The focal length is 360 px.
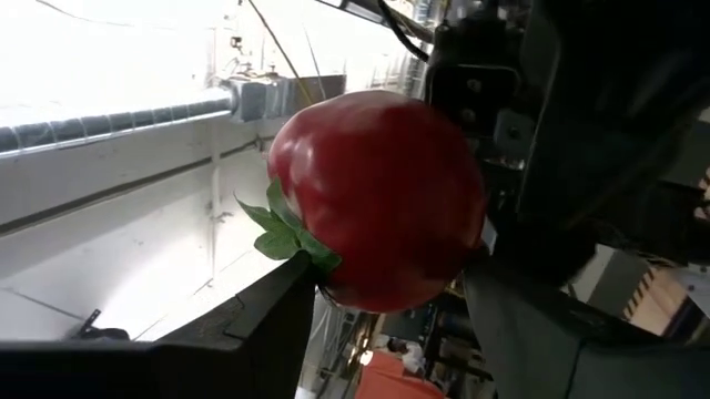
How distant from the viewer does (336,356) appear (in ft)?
18.294

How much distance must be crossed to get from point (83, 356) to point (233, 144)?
11.704 feet

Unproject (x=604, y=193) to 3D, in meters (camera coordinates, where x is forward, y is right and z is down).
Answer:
(0.097, 0.067, -0.003)

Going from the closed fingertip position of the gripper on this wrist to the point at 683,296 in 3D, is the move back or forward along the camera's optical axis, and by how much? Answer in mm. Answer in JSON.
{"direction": "forward", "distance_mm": 393}

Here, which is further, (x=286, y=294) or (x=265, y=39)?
(x=265, y=39)

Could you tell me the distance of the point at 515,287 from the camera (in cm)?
7.8

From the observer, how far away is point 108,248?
2.482 meters

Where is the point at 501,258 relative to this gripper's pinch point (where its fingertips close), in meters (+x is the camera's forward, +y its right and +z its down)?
(0.071, 0.062, 0.009)

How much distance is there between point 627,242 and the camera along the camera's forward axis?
1.479ft

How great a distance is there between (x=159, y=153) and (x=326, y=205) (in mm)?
2991

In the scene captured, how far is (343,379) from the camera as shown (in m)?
5.492

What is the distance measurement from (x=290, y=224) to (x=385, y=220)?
0.033m

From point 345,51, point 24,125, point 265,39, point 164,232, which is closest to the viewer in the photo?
point 24,125

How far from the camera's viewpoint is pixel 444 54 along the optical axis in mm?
183

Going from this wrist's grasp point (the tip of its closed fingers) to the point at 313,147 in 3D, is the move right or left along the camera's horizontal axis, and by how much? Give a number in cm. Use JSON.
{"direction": "left", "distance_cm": 2.2}

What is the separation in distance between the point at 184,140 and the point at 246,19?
3.922 feet

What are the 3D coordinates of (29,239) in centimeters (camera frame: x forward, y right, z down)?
(203.4, -188.2, 21.3)

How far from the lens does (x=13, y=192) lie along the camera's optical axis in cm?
191.2

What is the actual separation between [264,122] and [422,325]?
2.859 metres

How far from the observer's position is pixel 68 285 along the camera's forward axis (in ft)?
7.506

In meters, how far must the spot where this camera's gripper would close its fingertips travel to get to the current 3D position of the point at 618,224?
0.452

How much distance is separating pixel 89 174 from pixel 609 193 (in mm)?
2787

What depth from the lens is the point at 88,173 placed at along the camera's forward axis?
2.236m

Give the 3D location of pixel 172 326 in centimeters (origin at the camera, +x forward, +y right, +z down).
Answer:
(307.3, -160.0, 106.6)

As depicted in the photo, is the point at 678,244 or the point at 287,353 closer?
the point at 287,353

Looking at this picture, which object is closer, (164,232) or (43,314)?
(43,314)

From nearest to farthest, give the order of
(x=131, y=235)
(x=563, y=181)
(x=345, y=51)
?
(x=563, y=181) → (x=131, y=235) → (x=345, y=51)
